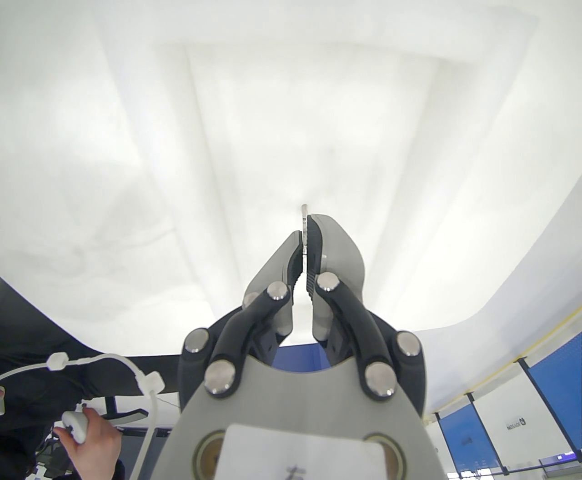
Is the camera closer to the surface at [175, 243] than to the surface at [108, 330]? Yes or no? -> yes
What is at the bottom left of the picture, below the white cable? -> A person's hand
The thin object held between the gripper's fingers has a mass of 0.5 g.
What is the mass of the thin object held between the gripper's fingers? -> 0.5 g
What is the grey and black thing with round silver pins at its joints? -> A robot gripper
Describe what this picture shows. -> A grey and black two-fingered gripper holds a thin object in front of a bright white surface, with a person's hand and blue and white panels visible near the bottom.
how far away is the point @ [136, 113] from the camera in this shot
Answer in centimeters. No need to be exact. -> It's about 12 cm away.
